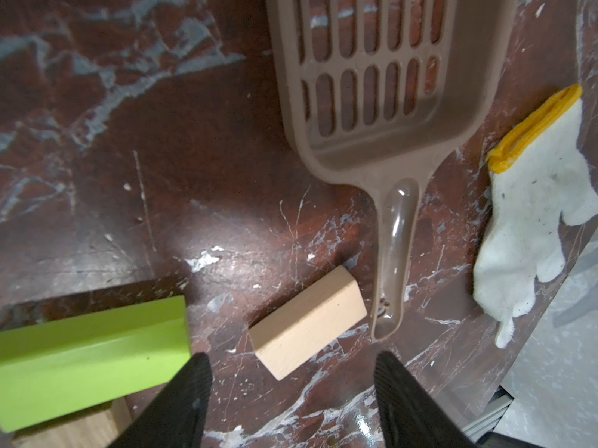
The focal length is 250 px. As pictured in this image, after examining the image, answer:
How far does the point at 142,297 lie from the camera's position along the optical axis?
0.326 feet

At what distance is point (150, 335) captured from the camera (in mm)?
91

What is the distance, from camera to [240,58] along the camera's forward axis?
8.2 centimetres

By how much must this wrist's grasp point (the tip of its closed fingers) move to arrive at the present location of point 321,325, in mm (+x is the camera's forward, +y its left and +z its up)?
(34, -14, 1)

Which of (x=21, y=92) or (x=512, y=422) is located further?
(x=512, y=422)

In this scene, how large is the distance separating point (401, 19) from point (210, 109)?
80 millimetres

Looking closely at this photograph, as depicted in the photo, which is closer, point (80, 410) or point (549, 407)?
point (80, 410)

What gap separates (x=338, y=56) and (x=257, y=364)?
0.148 m

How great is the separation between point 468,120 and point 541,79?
87mm

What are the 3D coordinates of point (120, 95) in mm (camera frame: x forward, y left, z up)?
(73, 53, 36)

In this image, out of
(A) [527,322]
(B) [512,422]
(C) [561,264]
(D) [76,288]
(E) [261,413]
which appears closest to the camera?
(D) [76,288]

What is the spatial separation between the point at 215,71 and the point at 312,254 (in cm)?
8.4

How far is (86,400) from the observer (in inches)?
3.54

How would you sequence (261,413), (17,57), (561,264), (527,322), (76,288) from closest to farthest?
(17,57) < (76,288) < (261,413) < (561,264) < (527,322)

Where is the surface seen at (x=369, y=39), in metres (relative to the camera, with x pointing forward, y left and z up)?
(0.096, -0.027, 0.066)

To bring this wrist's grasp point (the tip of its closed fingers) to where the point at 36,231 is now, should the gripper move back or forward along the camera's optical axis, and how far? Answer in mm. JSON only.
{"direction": "back", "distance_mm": 19}

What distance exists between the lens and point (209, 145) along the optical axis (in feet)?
0.289

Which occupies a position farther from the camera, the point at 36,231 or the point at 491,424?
the point at 491,424

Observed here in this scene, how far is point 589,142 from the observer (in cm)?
20.0

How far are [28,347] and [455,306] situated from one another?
0.856 feet

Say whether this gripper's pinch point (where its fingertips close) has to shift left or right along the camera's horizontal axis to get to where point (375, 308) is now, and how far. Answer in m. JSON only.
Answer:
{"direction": "right", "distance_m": 0.042}

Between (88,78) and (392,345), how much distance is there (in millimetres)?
225

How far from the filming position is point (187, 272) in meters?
0.103

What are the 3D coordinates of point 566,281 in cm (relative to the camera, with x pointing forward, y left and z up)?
(36.9, -38.4, -7.7)

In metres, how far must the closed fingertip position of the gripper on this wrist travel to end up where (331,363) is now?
0.092

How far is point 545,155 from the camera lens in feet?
0.531

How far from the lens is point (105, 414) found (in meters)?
0.096
